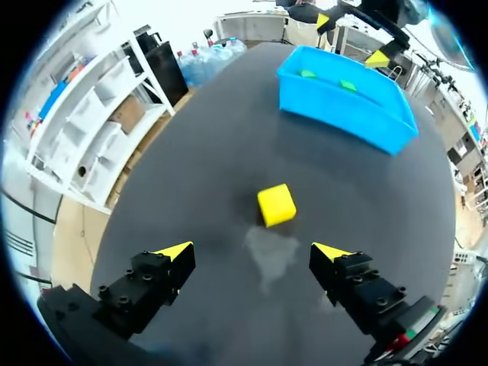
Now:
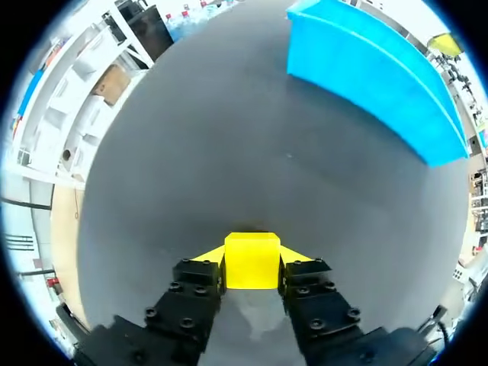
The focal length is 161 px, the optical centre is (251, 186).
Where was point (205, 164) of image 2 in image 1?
[233, 158]
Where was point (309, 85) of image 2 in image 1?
[293, 114]
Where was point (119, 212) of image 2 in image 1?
[165, 191]
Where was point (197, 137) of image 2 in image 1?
[227, 145]
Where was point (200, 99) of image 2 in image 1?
[227, 124]
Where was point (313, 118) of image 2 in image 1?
[295, 133]
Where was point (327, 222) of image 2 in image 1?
[308, 188]
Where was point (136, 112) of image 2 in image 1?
[180, 129]
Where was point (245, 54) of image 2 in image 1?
[252, 96]
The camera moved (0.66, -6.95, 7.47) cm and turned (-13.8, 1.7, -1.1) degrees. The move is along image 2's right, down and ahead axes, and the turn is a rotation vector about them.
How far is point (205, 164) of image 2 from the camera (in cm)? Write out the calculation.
In image 1: (233, 158)
Lens distortion: small
Without the rotation = (233, 158) rotated by (13.8, -1.7, 1.1) degrees = (228, 115)
Parallax in y = 115 - 164 = -49 px
Pixels from centre = 115 - 186 = -71 px
Depth = (focal length * move down - pixels from centre * move ahead) / parallax = (161 * (-6.95) - (-71) * 7.47) / (-49) = (-1118.95 - (-530.37)) / (-49) = -588.58 / (-49) = 12.0 cm
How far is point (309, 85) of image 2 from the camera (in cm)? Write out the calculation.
In image 1: (293, 114)
Lens distortion: too large to triangulate
Depth: about 13.0 cm
